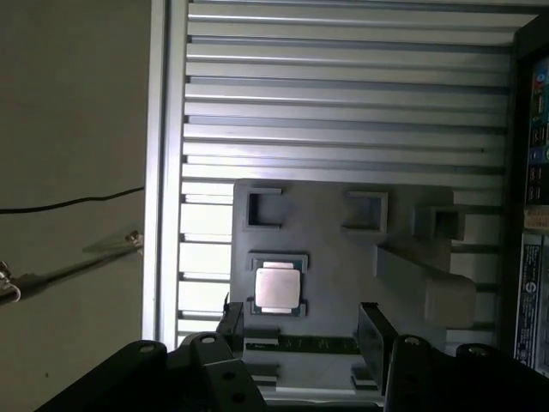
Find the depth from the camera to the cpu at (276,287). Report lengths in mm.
The camera is 321 millimeters from the cpu at (276,287).
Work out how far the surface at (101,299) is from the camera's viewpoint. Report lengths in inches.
Its depth is about 46.4 inches.
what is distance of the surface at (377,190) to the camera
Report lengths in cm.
About 33.4 centimeters from the camera.
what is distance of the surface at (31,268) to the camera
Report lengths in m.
Somewhere near 1.178 meters.
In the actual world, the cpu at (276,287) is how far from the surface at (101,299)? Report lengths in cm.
108.0 centimeters or so.
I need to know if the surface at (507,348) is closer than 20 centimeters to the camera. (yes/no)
no
